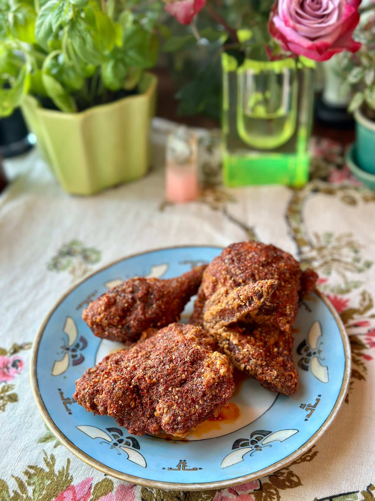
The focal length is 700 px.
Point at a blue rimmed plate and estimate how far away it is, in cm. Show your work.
Location: (213, 442)
Edge pixels: (31, 374), (336, 409)
Apparent span = √((336 - 31)² + (409 - 374)²) = 307 px
Real span ≈ 23.8 cm
Distance from the camera = focal length · real span / apparent span = 700 · 23.8 / 307 = 54.3 cm
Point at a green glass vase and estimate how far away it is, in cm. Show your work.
Location: (266, 121)
Edge pixels: (263, 184), (269, 61)
Apparent span = √((269 - 263)² + (184 - 61)²) = 123 px
Real span ≈ 13.2 cm
Distance from the camera = focal length · real span / apparent span = 700 · 13.2 / 123 = 75.1 cm
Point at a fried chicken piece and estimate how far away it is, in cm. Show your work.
Location: (161, 382)
Edge pixels: (74, 397), (231, 369)
Apparent span = √((231 - 74)² + (397 - 369)²) = 159 px
Real span ≈ 12.0 cm
Distance from the camera = focal length · real span / apparent span = 700 · 12.0 / 159 = 52.8 cm
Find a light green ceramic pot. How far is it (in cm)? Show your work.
Location: (96, 140)
Edge pixels: (41, 151), (149, 129)
Apparent span = √((149 - 41)² + (151 - 129)²) = 110 px
Real span ≈ 12.0 cm
Distance from the camera = focal length · real span / apparent span = 700 · 12.0 / 110 = 76.4 cm
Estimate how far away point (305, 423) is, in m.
0.53
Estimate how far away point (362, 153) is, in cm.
78.3
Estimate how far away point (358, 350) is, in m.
0.61
